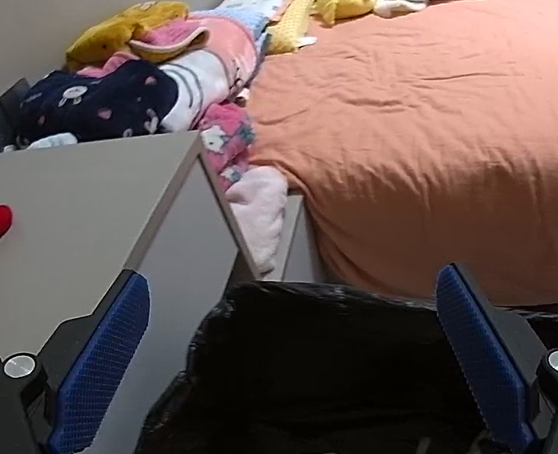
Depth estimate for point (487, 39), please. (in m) 1.043 metres.
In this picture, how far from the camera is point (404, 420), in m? 0.457 metres.
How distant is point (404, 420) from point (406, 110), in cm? 66.8 centimetres.
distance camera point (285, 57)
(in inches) 48.7 inches.
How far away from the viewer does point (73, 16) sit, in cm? 86.1 centimetres.
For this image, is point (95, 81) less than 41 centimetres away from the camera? No.
